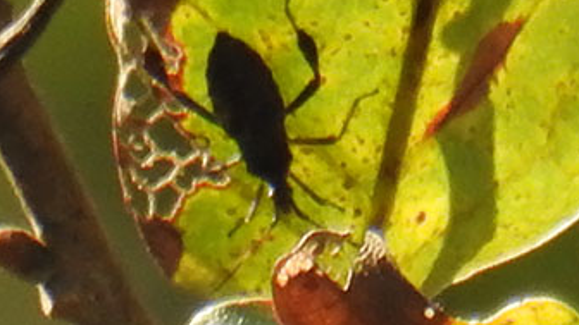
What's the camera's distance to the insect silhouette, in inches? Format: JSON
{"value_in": 10.0}
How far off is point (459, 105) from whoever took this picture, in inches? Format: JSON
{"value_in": 9.9}
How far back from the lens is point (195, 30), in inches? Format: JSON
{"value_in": 10.0}
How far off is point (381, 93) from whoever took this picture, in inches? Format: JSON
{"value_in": 10.0}
